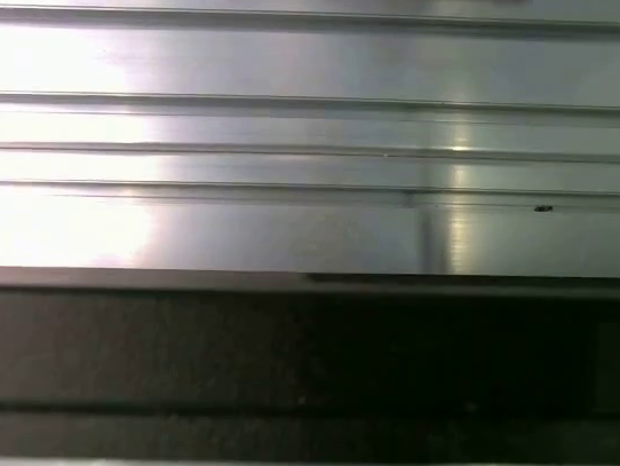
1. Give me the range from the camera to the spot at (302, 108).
About 21.0 cm
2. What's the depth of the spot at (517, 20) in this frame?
About 21.4 cm
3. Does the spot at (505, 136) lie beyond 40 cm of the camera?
No
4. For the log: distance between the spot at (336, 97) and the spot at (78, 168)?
About 12.4 cm
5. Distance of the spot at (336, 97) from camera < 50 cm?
Yes
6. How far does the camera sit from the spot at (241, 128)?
About 21.0 cm
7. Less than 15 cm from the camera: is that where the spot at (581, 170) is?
No
